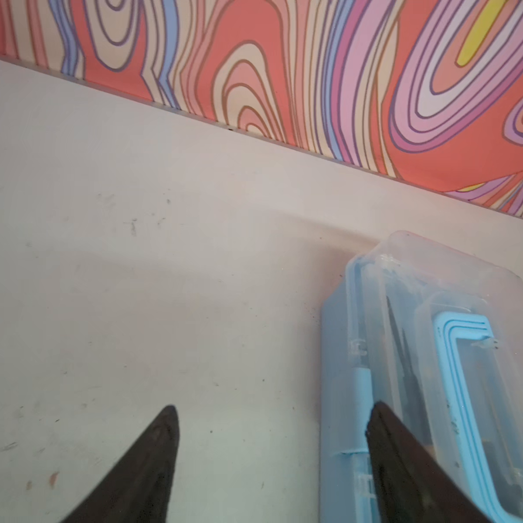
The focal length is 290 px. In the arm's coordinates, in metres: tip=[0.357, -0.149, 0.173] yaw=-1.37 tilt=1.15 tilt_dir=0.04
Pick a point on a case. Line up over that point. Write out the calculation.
Case: at (458, 376)
Spot straight below the gripper: (190, 468)
Error right in the image ~ 0.140 m
Error up in the image ~ 0.039 m
Image right, in the arm's axes = (cos(yaw), sin(yaw)) = (cos(-1.37), sin(-1.37)) = (0.199, -0.980)
Image up, in the arm's axes = (-sin(yaw), cos(yaw)) = (0.980, 0.199)
Move = error right * image right + error up * image up = 0.140 * (0.199, -0.980) + 0.039 * (0.980, 0.199) = (0.066, -0.129) m
Target = tip + move = (0.357, -0.149) + (0.066, -0.129) = (0.423, -0.278) m
Length of the move = sqrt(0.066**2 + (-0.129)**2) = 0.145 m
Already lined up (within 0.02 m)? 0.145 >= 0.02, so no
